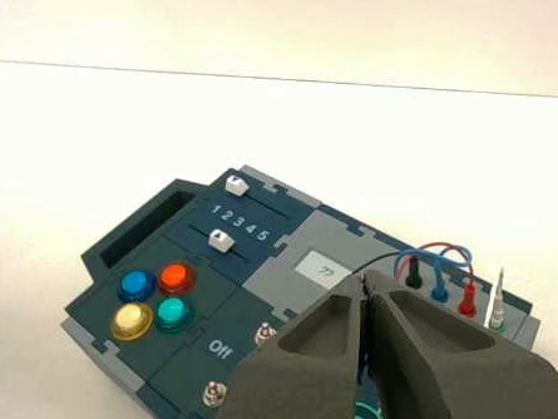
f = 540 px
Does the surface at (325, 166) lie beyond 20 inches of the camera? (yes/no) yes
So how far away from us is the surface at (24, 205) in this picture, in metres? Roughly 0.689 metres.
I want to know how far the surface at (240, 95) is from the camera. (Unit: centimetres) That's 77.2 centimetres.
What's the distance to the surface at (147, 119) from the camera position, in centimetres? I'd estimate 77.2 centimetres.
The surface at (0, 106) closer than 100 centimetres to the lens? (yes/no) yes
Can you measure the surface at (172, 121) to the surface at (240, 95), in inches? Around 4.0 inches, point to point.
